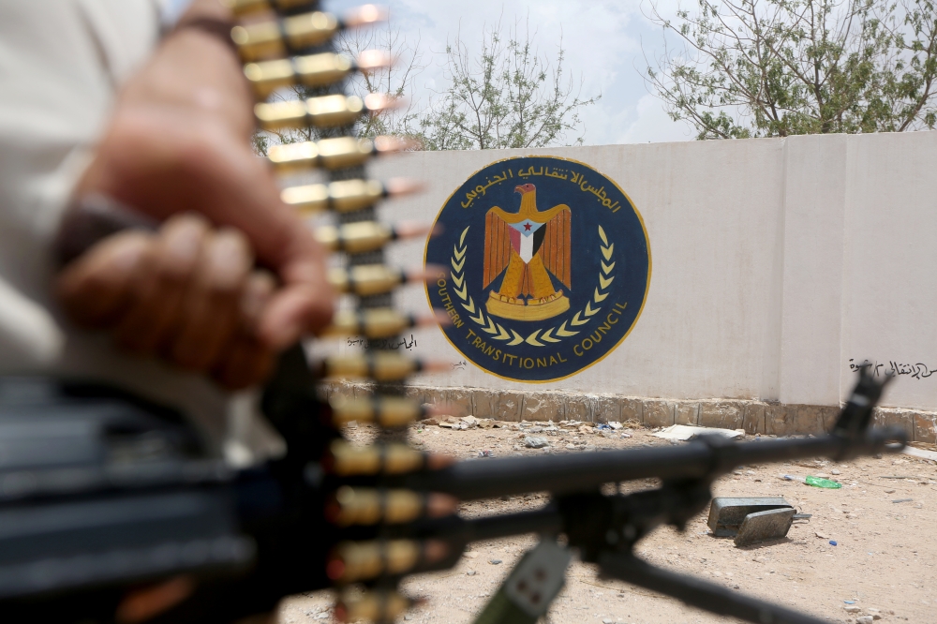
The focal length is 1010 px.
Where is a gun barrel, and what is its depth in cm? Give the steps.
Position in the image: (640, 465)
Endpoints: (408, 483), (902, 438)
Span in the image = √((902 − 408)² + (483 − 438)²) = 496 px
Real span ≈ 50.0 cm
Depth = focal length × real span ÷ span in the image = 1010 × 50.0 ÷ 496 = 101.8 cm
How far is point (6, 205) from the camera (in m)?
0.91
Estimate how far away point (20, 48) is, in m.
0.92
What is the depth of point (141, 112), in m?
0.91
